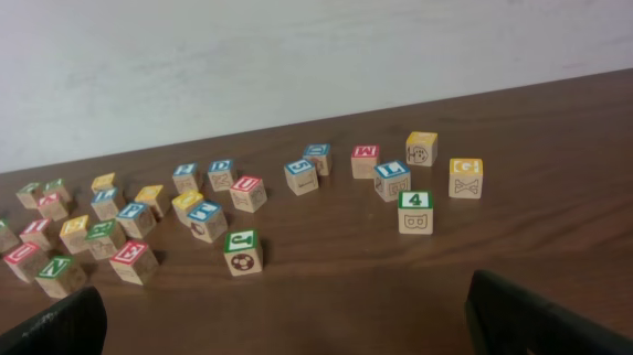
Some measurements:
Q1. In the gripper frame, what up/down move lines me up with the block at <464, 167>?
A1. down by 2.6 inches

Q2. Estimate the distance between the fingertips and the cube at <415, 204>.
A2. roughly 10.5 inches

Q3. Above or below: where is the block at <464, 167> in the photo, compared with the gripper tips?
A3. above

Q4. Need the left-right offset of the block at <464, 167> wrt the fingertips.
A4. right by 7.5 inches

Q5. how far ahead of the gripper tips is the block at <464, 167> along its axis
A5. roughly 10.5 inches

